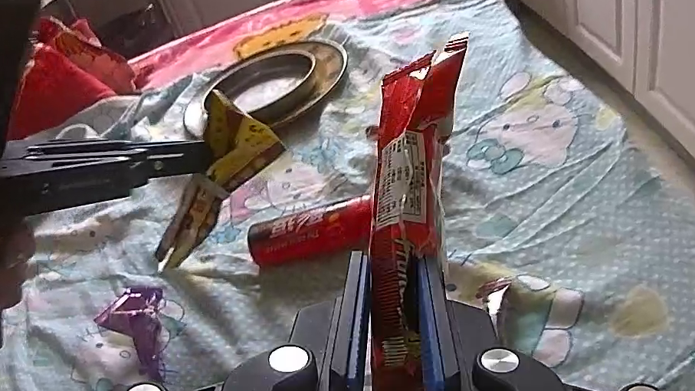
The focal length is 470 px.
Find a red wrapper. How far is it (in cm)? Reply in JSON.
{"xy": [419, 94], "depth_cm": 14.4}
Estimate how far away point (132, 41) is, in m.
1.280
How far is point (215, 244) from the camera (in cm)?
35.4
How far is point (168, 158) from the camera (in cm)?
24.5
